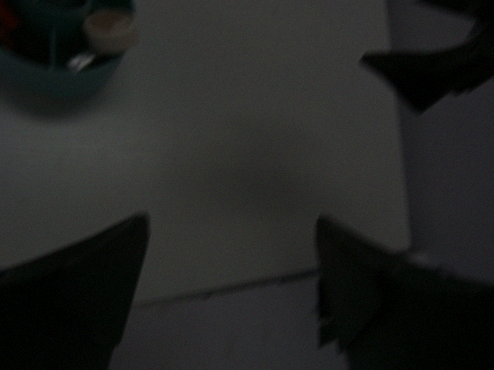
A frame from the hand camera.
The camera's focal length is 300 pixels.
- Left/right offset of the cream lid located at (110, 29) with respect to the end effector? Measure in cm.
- 12.0 cm left
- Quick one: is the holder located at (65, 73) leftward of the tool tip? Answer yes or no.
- Yes
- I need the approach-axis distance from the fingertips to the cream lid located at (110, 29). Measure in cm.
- 21.4 cm
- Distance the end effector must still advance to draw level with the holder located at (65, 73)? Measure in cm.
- 17.6 cm
